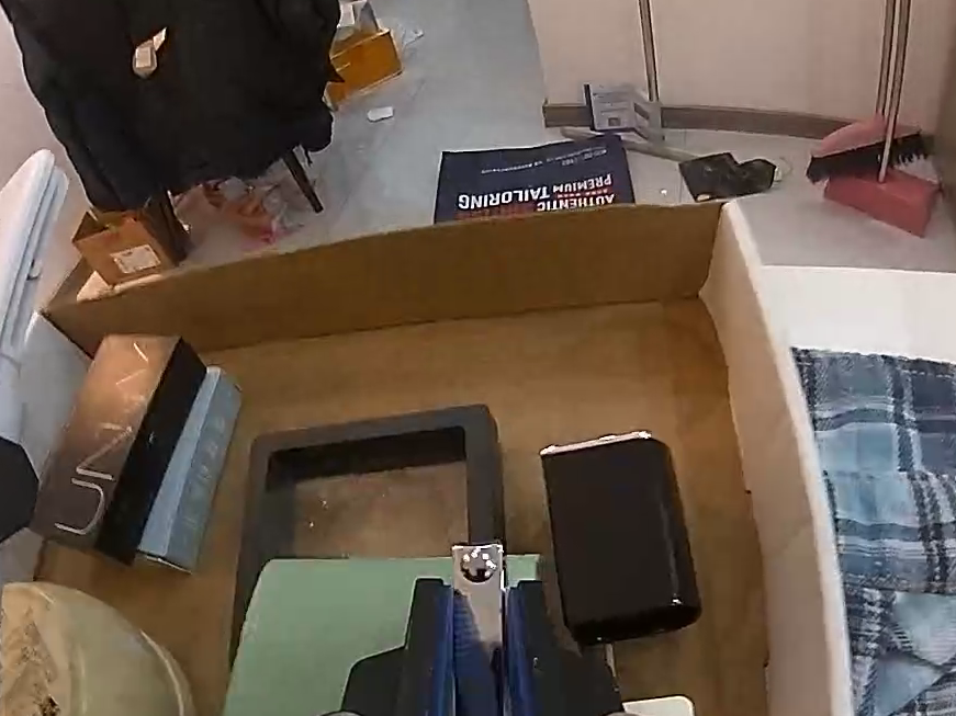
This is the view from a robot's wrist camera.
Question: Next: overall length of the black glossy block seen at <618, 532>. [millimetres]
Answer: 44

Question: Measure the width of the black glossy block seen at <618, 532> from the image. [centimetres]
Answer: 3

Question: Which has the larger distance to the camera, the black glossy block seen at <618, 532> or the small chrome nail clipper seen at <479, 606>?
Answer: black glossy block

